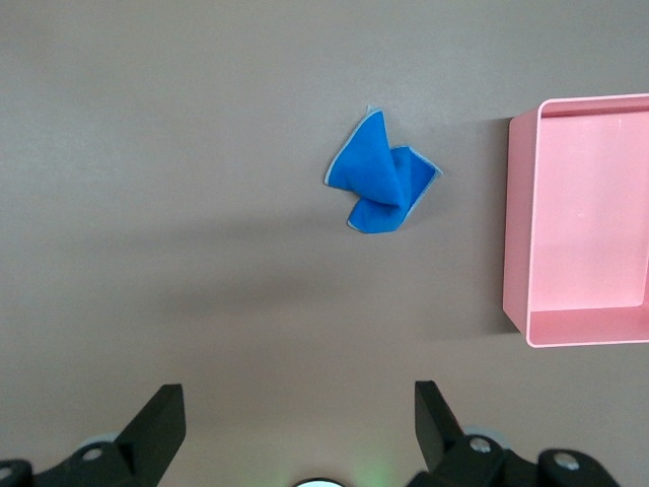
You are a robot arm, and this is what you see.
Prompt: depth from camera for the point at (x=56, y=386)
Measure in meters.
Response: 0.668 m

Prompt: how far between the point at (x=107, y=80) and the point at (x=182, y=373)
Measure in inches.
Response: 18.5 in

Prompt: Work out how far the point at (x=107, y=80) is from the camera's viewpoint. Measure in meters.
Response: 0.562 m

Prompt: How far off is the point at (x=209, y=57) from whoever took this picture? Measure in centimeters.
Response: 55.4 cm

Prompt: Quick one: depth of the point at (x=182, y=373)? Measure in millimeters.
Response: 659 mm

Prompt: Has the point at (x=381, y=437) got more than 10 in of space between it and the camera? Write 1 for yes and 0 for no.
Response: 1

